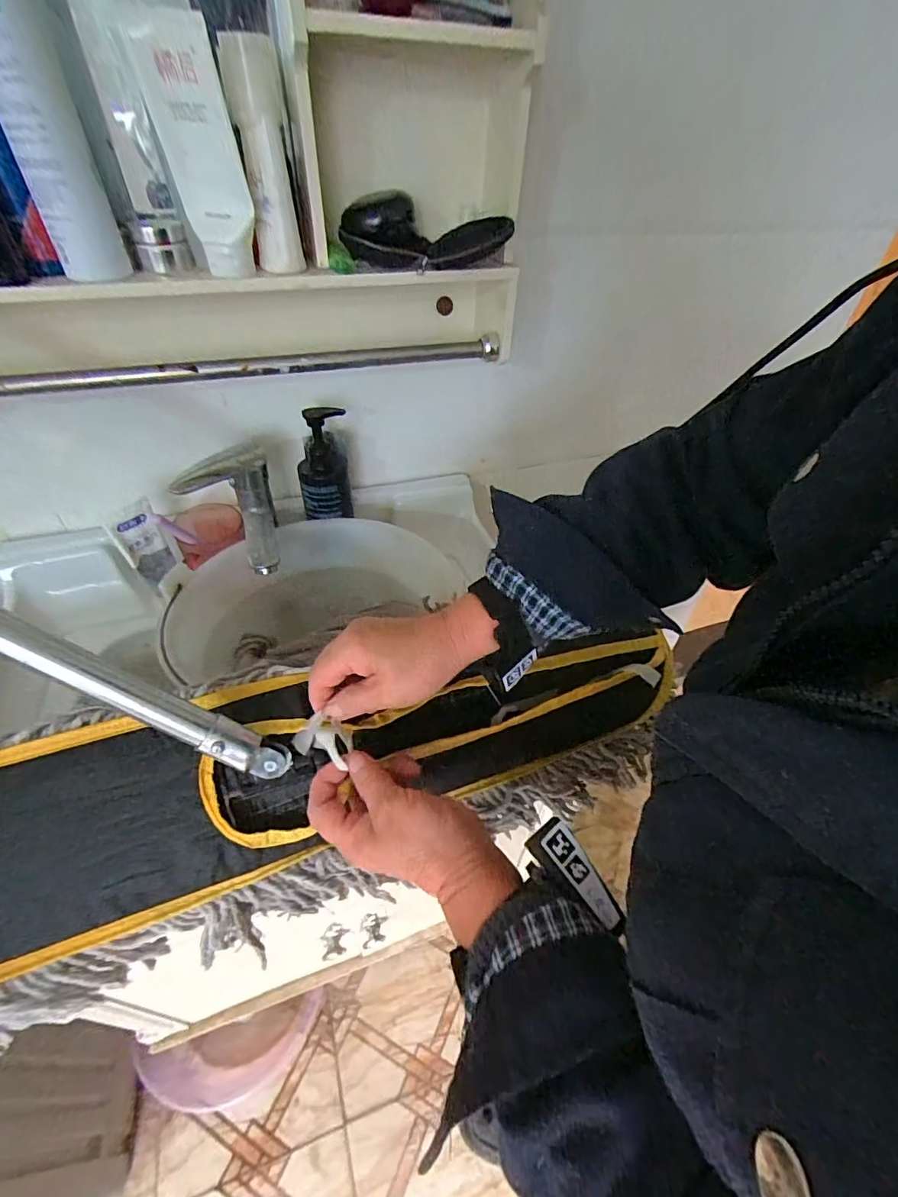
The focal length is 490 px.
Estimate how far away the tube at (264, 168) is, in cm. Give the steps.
Edges: (242, 32), (284, 275)
Physical size ≈ 19.3 cm
Size in pixels = √((284 − 242)² + (275 − 32)²) = 247 px
Depth = focal length × physical size / size in pixels = 490 × 19.3 / 247 = 38.3 cm
